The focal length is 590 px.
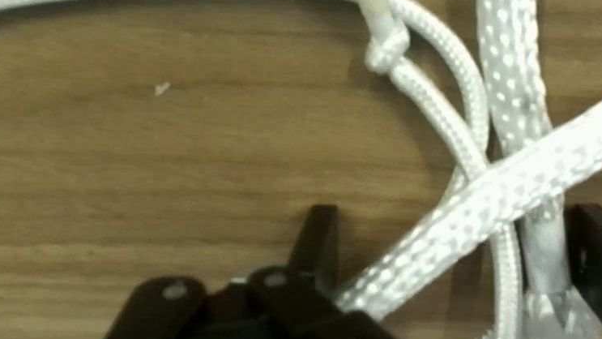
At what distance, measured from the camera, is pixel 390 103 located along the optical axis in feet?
0.515

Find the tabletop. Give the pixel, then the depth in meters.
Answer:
(65, 182), 0.167 meters

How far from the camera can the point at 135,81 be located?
158mm

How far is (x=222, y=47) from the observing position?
15.4 cm

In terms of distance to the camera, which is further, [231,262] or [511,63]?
[231,262]

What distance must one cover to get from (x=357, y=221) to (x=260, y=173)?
31mm

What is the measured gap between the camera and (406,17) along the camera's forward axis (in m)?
0.141

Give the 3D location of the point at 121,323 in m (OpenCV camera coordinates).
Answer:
(-0.031, 0.027, 0.106)

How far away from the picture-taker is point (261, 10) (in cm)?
15.1

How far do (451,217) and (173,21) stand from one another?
8.5 centimetres

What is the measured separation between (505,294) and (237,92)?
8.8cm

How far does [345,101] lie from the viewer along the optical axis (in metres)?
0.157

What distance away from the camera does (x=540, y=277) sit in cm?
15.2

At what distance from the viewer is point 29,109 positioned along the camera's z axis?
0.528ft

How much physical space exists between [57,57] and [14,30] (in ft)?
0.039

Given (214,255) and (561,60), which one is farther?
(214,255)

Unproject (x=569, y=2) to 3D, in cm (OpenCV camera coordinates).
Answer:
(6.9, -4.3, 14.7)

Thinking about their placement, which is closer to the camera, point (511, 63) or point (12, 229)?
point (511, 63)

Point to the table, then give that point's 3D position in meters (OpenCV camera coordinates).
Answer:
[105,182], at (-0.053, 0.004, 0.167)
